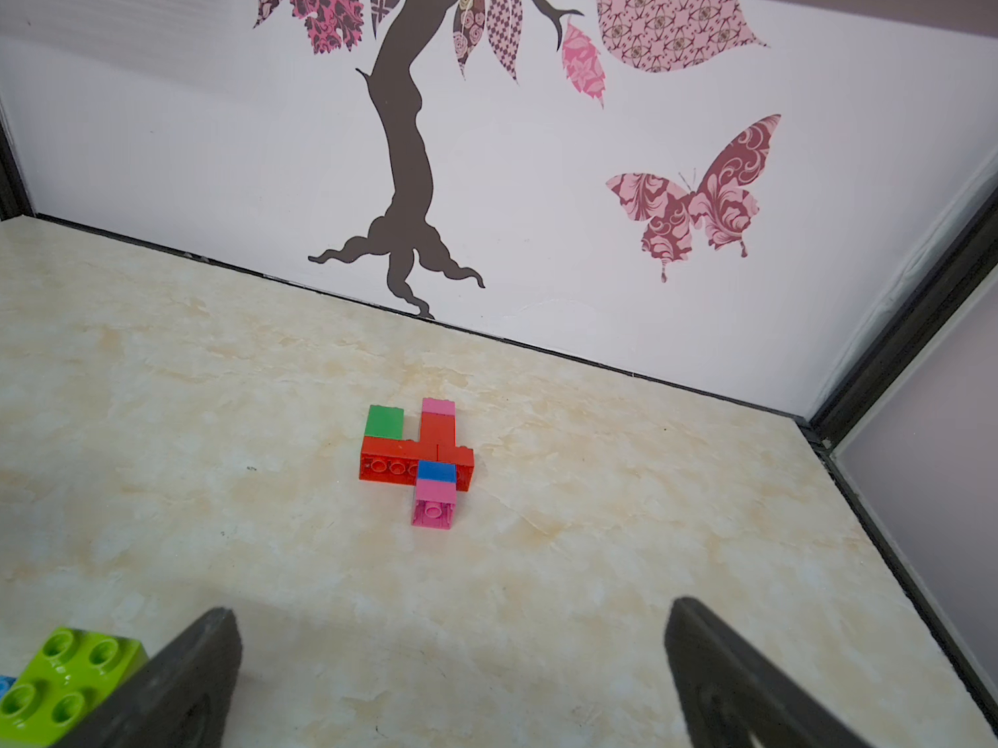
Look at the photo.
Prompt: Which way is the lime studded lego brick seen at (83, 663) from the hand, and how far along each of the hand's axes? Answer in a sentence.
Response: Expressed in the hand's own frame, the displacement to the lime studded lego brick seen at (83, 663) is 13.3 centimeters to the left, 6.8 centimeters down and 3.6 centimeters forward.

